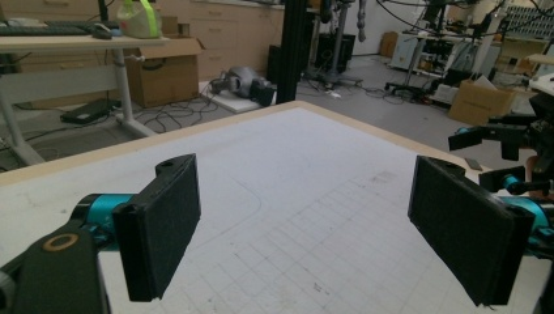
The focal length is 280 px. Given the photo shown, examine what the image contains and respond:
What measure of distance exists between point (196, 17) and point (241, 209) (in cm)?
277.9

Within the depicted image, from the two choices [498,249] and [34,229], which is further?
[34,229]

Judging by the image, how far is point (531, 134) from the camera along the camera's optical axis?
312mm

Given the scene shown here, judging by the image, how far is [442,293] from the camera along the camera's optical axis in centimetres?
26.7

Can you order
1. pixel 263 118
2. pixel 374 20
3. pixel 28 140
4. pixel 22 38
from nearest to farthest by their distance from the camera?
pixel 263 118
pixel 22 38
pixel 28 140
pixel 374 20

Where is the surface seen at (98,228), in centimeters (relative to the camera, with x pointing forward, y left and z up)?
(7.4, 4.7, -1.9)

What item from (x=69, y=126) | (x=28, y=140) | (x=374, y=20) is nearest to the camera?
(x=28, y=140)

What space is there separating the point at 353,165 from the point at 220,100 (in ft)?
7.369

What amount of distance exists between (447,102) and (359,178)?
3.218 m

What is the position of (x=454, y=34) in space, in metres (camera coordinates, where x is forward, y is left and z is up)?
(3.494, -2.194, 1.520)

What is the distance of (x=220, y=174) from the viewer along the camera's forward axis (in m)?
0.408

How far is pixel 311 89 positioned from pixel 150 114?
180.8 cm

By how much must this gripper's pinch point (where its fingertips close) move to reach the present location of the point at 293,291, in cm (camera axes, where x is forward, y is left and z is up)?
(14.1, -0.5, -11.3)

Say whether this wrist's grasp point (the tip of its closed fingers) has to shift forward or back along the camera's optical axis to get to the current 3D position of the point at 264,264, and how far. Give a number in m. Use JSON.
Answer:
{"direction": "forward", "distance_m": 0.163}

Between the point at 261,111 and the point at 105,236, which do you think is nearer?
the point at 105,236

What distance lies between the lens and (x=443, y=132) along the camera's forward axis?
2.461m

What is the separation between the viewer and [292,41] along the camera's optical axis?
1.412 m

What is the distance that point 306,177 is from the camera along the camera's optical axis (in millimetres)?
424

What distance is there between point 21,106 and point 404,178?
2.648 metres

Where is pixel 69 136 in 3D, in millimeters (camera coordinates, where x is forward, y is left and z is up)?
(1776, 1310, 129)

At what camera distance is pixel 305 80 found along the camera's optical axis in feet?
11.939

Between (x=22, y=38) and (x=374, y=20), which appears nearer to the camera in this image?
(x=22, y=38)

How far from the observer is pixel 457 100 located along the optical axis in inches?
109.02

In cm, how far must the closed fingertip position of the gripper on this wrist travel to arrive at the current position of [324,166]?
35.2

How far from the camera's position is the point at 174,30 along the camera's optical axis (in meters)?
2.543

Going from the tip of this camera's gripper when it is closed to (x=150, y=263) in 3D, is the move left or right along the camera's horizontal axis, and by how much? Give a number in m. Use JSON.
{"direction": "left", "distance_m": 0.039}

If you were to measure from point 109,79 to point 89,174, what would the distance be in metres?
1.683
